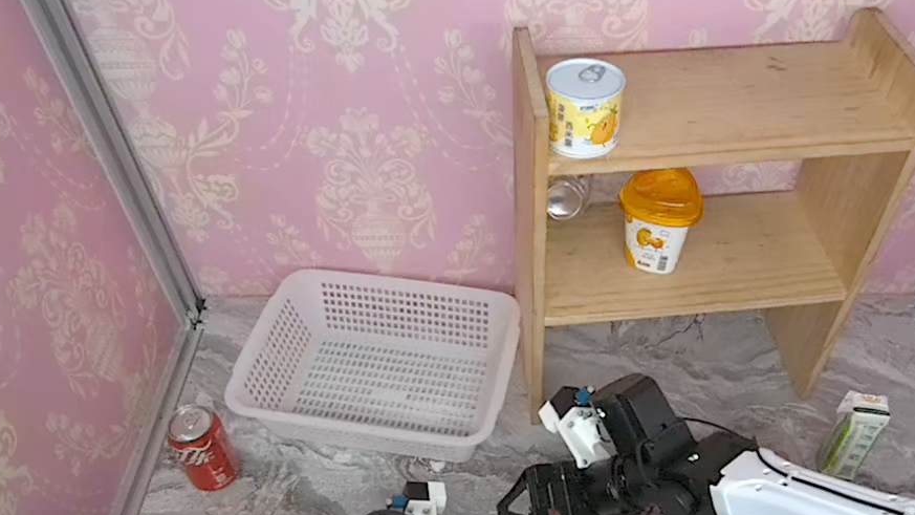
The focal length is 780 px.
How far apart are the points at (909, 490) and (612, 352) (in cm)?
44.1
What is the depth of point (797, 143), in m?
0.774
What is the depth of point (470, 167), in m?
1.074
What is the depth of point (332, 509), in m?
1.001
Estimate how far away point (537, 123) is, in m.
0.719
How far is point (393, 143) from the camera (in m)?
1.051
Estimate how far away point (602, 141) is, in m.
0.746
